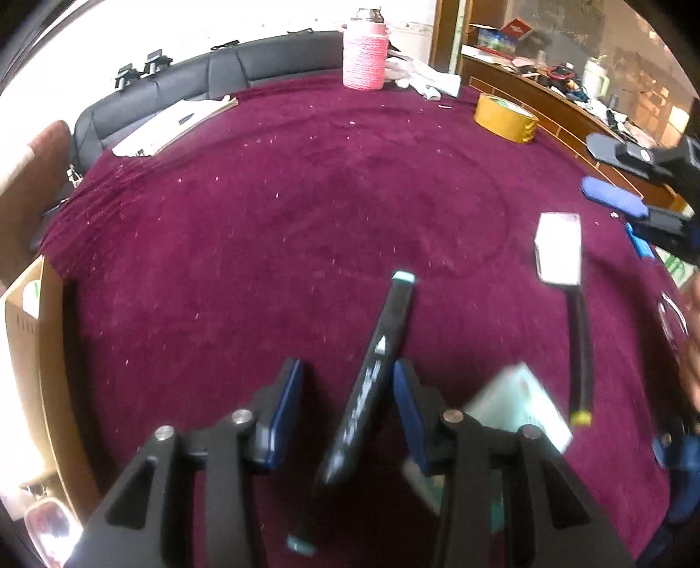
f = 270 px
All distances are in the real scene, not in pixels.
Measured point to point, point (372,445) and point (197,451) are 3.0 inches apart.
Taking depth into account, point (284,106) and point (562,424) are 19.0 inches apart.
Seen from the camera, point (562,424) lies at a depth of 4.2 inches.
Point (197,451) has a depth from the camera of 2.4 inches.
